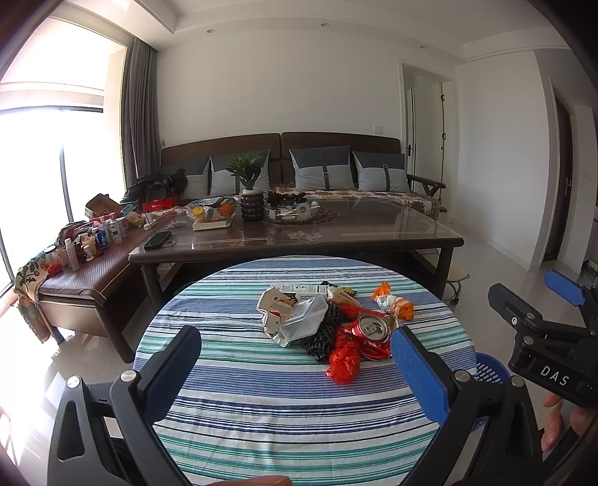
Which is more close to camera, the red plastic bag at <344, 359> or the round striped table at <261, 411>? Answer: the round striped table
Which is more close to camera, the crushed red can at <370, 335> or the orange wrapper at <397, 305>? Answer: the crushed red can
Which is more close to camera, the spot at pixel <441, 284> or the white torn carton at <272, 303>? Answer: the white torn carton at <272, 303>
